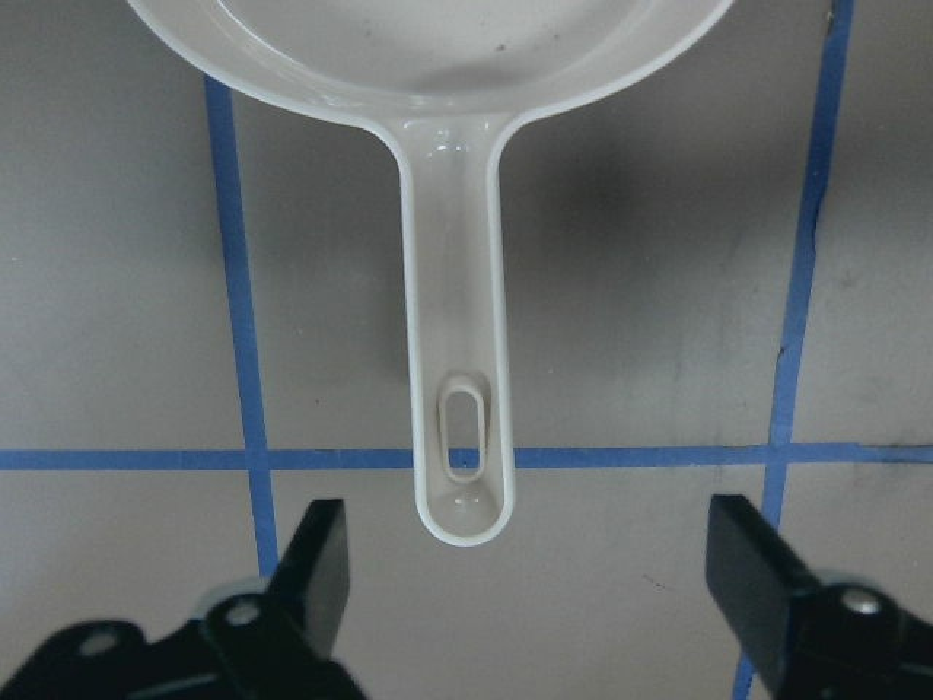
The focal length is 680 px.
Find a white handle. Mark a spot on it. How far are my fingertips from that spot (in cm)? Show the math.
Where the fingertips would meet: pixel (527, 513), depth ≈ 15.9 cm
White handle: pixel (448, 161), depth ≈ 20.8 cm
Forward = object depth - fingertip depth = 20.8 - 15.9 = 4.9 cm
Right of the fingertips ≈ -2.1 cm
Down from the fingertips ≈ -9.6 cm
Total distance = sqrt(forward^2 + right^2 + down^2) = sqrt(4.9^2 + (-2.1)^2 + (-9.6)^2) = 11.0 cm
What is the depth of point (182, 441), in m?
0.304
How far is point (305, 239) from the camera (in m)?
0.279
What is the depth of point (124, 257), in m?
0.280
